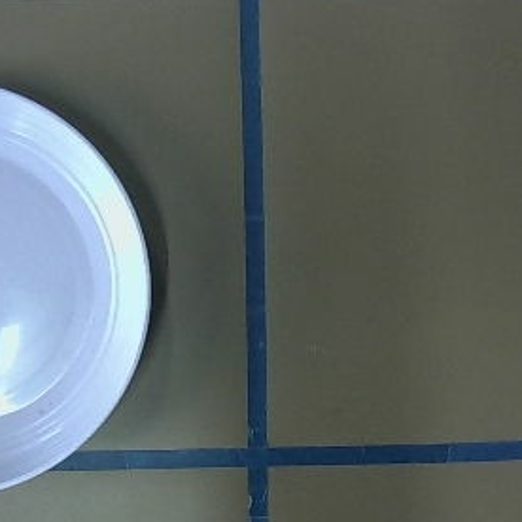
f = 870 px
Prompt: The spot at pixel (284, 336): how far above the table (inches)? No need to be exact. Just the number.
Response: 0

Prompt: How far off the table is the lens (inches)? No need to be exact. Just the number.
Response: 17

